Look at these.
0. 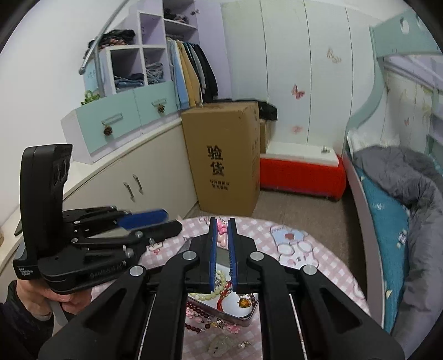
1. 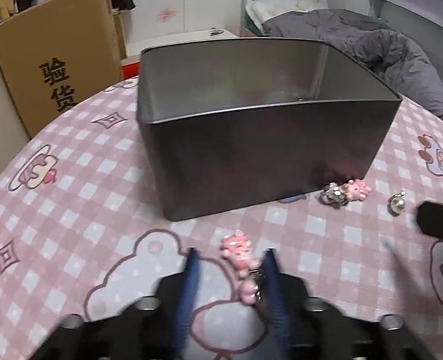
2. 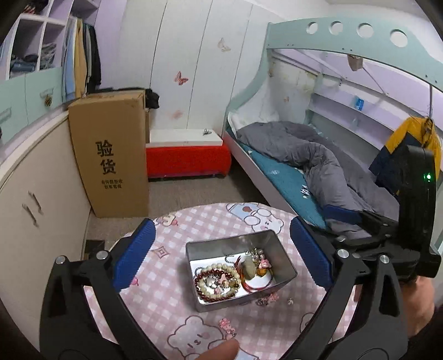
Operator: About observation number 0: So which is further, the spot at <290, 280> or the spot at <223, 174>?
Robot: spot at <223, 174>
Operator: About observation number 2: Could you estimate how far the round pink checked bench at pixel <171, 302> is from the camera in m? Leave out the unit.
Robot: 0.189
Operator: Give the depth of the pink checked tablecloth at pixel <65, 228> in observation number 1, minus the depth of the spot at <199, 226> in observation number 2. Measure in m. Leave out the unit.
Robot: -0.187
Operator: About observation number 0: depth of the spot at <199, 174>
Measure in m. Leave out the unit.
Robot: 1.249
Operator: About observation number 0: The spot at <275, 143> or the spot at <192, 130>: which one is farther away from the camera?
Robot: spot at <275, 143>
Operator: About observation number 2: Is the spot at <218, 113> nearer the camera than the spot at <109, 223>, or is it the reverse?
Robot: spot at <109, 223>
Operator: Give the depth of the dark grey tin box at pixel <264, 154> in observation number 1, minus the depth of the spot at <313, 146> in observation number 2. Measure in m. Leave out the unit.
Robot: -0.956
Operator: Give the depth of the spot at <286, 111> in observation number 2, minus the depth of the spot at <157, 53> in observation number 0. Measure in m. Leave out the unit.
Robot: 0.977
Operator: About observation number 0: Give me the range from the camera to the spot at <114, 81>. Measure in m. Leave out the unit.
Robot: 0.672
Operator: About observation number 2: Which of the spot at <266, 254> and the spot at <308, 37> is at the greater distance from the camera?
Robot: spot at <308, 37>
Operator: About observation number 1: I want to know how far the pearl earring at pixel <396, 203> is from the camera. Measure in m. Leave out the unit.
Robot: 0.142
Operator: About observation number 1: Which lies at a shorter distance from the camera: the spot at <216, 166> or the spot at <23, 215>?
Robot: spot at <216, 166>
